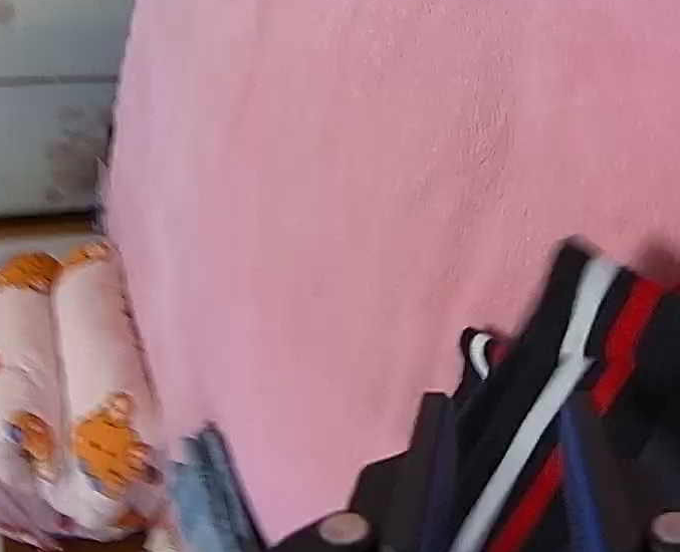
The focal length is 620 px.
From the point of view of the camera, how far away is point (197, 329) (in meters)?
0.72

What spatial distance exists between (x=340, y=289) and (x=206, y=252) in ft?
1.07

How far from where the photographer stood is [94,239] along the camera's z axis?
7.856 feet

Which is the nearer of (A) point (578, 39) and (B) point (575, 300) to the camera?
(B) point (575, 300)

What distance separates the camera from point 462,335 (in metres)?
0.24

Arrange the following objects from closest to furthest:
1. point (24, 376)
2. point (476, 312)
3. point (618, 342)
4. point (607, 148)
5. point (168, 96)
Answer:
point (618, 342), point (607, 148), point (476, 312), point (168, 96), point (24, 376)

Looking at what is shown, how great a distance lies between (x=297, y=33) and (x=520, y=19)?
0.22 m

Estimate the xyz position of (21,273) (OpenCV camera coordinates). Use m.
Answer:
(-0.848, 0.003, 1.460)

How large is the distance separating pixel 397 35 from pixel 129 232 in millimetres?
1139

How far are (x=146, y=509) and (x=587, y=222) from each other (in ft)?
4.84

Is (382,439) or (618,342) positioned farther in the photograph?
(382,439)

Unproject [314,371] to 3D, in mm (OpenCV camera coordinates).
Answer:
(-18, 62, 398)

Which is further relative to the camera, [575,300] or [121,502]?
[121,502]

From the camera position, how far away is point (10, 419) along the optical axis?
1.18 meters

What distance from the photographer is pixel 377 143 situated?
0.30 meters

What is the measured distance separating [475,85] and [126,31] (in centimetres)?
202.2

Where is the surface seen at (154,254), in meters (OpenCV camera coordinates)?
(-0.314, -0.033, 0.997)

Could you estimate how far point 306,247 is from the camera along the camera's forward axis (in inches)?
15.34

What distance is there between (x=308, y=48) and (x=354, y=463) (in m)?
0.26

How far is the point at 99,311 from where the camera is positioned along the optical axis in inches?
53.99

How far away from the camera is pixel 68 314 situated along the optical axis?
4.493ft

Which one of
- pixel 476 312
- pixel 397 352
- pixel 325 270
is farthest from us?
pixel 325 270

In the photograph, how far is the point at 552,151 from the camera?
193mm
